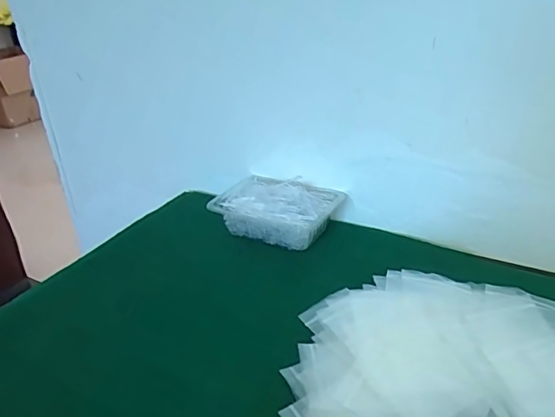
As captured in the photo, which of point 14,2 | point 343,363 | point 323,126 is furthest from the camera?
point 14,2

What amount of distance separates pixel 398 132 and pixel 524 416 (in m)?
0.404

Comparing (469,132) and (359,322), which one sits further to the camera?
(469,132)

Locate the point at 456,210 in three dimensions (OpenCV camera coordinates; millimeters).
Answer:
(253, 3, 695)

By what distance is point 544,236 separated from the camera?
650 millimetres

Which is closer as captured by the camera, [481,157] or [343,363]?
[343,363]

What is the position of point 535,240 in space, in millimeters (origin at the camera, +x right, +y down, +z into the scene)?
(345, 42, 657)

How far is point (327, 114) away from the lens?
29.96 inches

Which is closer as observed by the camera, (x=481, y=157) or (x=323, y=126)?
(x=481, y=157)

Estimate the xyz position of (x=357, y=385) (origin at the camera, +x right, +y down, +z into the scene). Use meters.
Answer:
(0.074, 0.164, 0.456)

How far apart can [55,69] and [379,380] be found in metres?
0.736

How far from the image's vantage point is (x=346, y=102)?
2.425 feet

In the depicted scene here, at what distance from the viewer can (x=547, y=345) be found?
0.483 metres

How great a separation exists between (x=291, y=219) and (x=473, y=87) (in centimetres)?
30.4

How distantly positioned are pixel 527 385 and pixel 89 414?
50.8 centimetres

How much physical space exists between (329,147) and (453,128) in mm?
181

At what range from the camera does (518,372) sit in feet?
1.518

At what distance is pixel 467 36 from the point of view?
65.3 centimetres

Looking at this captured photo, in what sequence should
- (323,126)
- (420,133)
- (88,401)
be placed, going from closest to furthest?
(88,401) < (420,133) < (323,126)

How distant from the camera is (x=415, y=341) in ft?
1.608

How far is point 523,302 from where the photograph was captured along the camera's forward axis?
0.522m

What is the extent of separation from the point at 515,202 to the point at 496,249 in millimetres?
70

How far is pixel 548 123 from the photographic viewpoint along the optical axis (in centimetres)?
63.4
